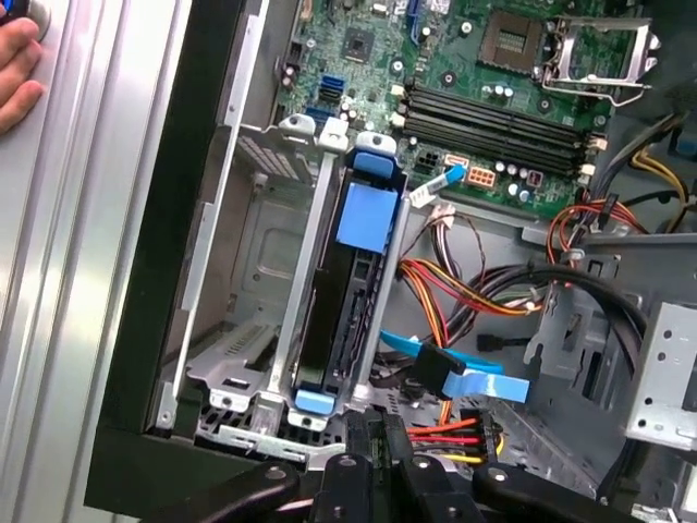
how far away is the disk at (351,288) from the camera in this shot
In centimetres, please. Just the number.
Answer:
19.0
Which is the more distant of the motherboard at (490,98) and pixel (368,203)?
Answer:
motherboard at (490,98)
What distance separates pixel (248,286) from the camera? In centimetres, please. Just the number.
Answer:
34.0
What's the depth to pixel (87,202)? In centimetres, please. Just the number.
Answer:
34.0
